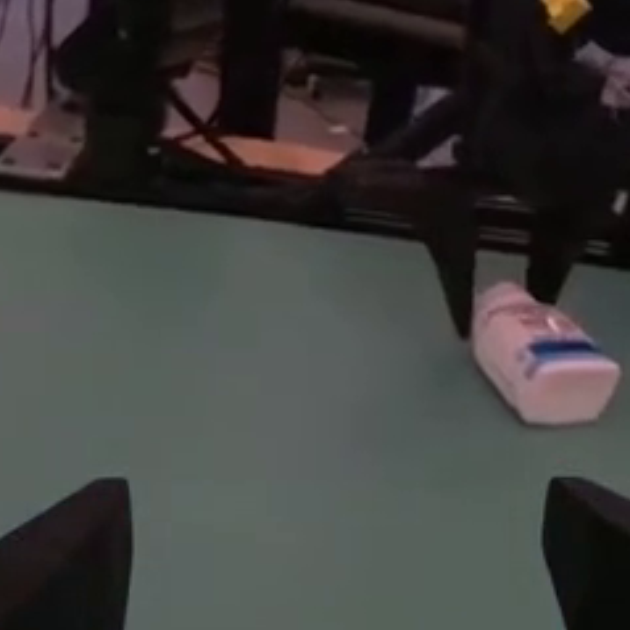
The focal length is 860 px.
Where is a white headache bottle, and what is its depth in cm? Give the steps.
Position in the image: (546, 365)
Edge pixels: (478, 304), (596, 417)
Size in the image = sqrt((596 - 478)^2 + (417 - 304)^2) = 163 px
True size ≈ 8.7 cm
Distance = focal length * true size / size in the image = 860 * 8.7 / 163 = 45.9 cm
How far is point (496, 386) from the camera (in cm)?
45.6
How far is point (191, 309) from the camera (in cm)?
51.2
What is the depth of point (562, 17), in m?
0.38
